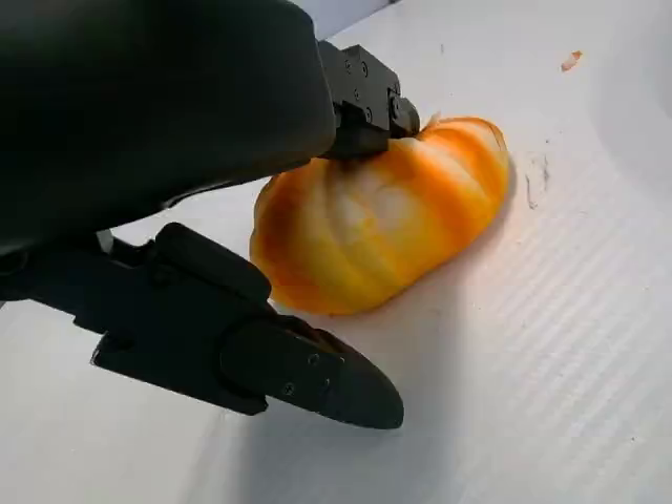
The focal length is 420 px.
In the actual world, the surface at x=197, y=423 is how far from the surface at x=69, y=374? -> 0.159 m
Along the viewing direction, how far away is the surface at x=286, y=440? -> 0.160 m
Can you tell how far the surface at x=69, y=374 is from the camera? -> 0.289 m
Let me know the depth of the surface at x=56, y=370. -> 0.305 m
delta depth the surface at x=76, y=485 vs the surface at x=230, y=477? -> 0.045 m
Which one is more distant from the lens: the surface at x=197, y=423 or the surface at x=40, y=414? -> the surface at x=40, y=414
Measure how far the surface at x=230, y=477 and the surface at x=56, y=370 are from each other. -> 0.220 m
